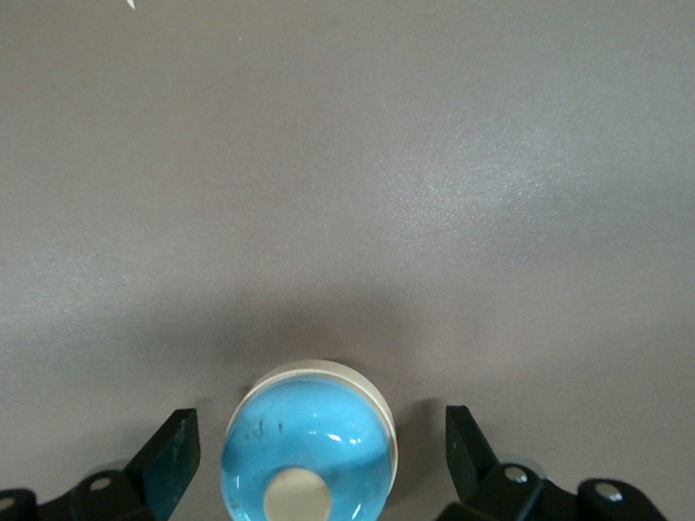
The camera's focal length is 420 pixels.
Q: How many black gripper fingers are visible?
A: Two
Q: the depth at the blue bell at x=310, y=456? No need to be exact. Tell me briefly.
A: 128 millimeters.
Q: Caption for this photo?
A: Shiny blue dome between gripper fingers
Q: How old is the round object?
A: The photo doesn't show how old it is.
